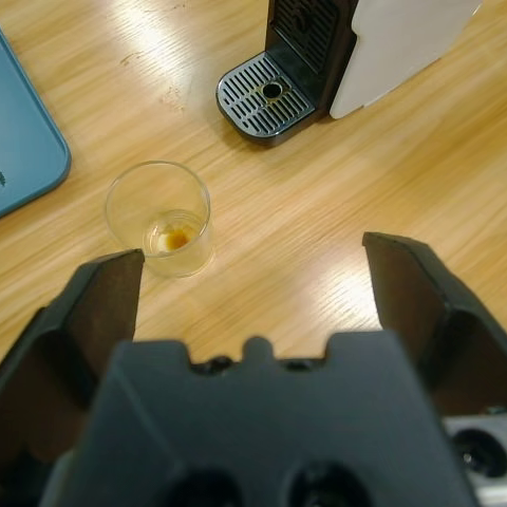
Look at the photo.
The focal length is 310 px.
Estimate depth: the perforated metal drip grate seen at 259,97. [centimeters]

30.5 cm

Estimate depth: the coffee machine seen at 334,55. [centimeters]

24.7 cm

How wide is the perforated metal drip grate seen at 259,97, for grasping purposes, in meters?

0.081 m

